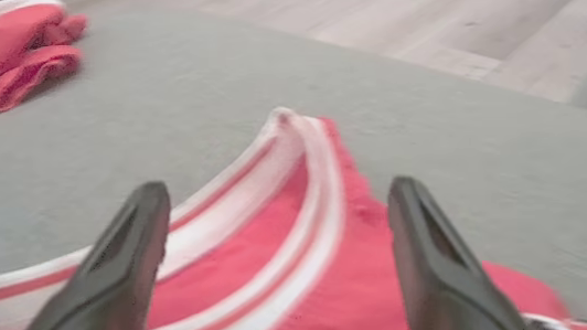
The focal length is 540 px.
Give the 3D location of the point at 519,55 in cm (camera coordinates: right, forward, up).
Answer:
(47.9, 117.0, 23.3)

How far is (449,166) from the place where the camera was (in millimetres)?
272

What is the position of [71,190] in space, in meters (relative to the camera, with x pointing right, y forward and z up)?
(-0.116, 0.279, -0.013)

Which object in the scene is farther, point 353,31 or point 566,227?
point 353,31

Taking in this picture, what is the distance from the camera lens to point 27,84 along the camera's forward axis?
372 mm

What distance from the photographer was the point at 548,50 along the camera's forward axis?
1.178 meters

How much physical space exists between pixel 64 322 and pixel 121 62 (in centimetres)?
37.2

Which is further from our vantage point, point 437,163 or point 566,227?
point 437,163

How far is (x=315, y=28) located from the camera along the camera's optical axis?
4.438 feet

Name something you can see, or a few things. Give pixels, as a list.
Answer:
- neckline (271,183)

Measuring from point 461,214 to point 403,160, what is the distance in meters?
0.047

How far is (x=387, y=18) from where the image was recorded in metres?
1.380

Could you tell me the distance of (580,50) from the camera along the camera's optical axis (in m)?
1.168

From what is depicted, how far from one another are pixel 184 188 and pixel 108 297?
0.193 meters

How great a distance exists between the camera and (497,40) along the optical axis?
123.1cm

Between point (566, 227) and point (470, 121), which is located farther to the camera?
point (470, 121)

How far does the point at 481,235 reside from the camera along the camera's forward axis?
230 mm

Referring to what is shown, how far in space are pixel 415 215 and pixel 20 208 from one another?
0.239 m
